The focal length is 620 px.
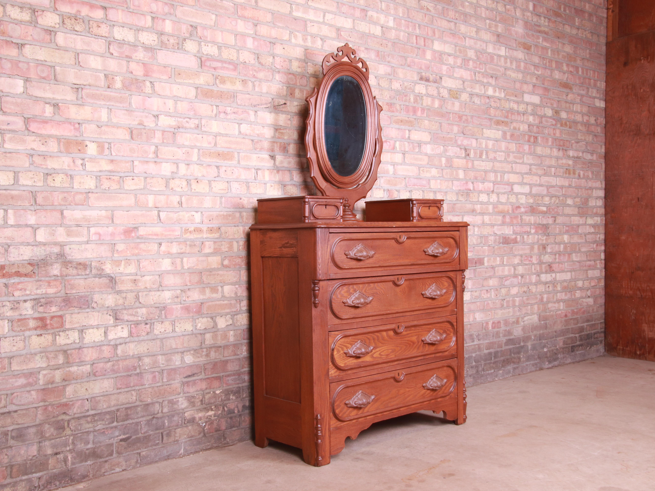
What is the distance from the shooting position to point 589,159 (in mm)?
5703

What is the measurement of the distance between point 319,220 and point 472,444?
1445mm

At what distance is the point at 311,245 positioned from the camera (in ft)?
9.87

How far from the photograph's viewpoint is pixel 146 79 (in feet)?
10.1

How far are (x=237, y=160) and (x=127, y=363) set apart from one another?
3.96ft

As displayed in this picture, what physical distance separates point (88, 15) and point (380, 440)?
2583 millimetres

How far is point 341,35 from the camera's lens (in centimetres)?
390

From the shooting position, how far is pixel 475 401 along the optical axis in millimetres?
4158

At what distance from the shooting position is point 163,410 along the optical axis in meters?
3.14

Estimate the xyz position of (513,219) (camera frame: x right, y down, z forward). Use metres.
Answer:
(1.51, -0.21, 5.03)

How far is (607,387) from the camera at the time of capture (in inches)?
176

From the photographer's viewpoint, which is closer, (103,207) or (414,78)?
(103,207)

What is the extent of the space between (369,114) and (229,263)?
1.27 metres

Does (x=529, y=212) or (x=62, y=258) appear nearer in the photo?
(x=62, y=258)

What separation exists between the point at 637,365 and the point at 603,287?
2.76 ft

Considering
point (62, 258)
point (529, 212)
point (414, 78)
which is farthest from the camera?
point (529, 212)

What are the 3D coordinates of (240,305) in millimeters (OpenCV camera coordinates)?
(-479, 330, 3441)

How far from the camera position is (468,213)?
15.4 ft

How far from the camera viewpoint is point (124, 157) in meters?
3.01

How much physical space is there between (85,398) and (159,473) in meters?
0.49

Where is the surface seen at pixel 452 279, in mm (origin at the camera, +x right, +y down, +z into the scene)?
(736, 199, 3643)

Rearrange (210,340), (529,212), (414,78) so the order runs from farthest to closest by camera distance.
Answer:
1. (529,212)
2. (414,78)
3. (210,340)

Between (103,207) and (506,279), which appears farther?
(506,279)
